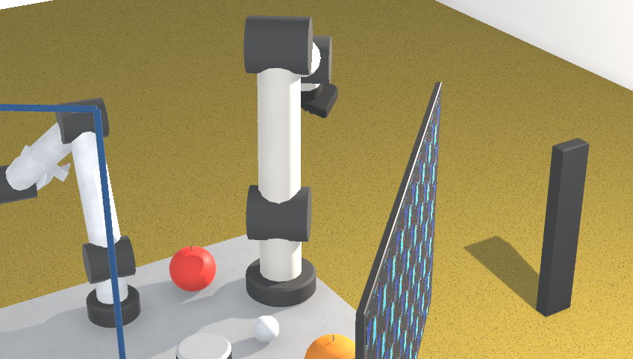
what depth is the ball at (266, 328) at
1.65 metres
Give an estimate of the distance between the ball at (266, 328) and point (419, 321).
0.29 metres
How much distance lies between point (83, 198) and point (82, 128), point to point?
0.11 metres
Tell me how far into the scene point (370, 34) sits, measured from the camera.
5.65 metres
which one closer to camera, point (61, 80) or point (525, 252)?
Point (525, 252)
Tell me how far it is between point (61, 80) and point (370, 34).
1.58 metres
